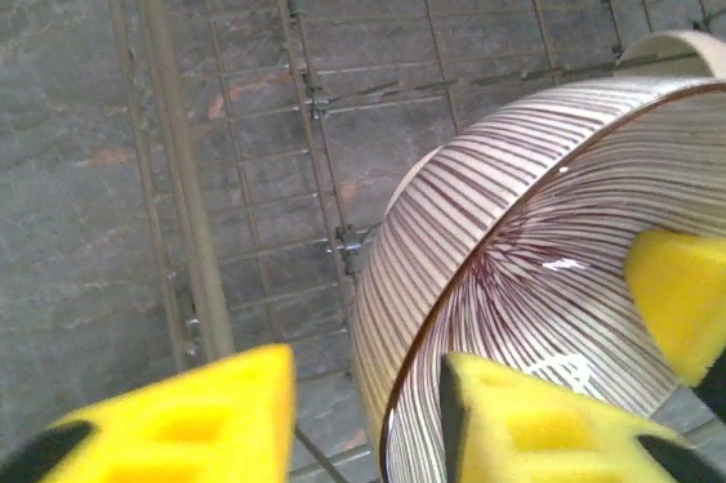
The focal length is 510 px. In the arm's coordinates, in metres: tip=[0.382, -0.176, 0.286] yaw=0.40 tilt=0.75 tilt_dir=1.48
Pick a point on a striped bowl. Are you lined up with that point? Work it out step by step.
Striped bowl: pixel (497, 256)
Going straight down, the gripper lands at: (366, 380)
Gap right in the image ≈ 0.050 m
Gap up in the image ≈ 0.026 m
Image right, in the arm's axes = (cos(yaw), sin(yaw)) = (cos(0.40), sin(0.40)) = (0.921, 0.389)
Image up, in the arm's axes = (-sin(yaw), cos(yaw)) = (-0.389, 0.921)
Move = gap right · image right + gap up · image up = 0.050 · (0.921, 0.389) + 0.026 · (-0.389, 0.921) = (0.036, 0.043) m
New position = tip + move = (0.382, -0.176) + (0.036, 0.043) = (0.418, -0.133) m
Distance to move = √(0.036² + 0.043²) = 0.056 m
Lined up (within 0.02 m)? 0.056 ≥ 0.02, so no
